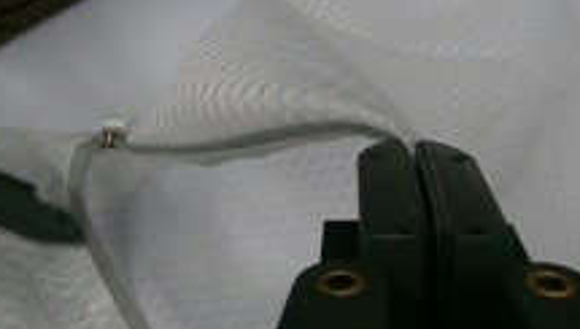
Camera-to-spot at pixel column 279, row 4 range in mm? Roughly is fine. 284
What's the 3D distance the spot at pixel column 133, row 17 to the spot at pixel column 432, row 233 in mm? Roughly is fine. 236
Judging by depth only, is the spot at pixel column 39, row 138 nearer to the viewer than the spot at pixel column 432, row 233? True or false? False
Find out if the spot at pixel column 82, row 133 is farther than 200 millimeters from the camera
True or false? True
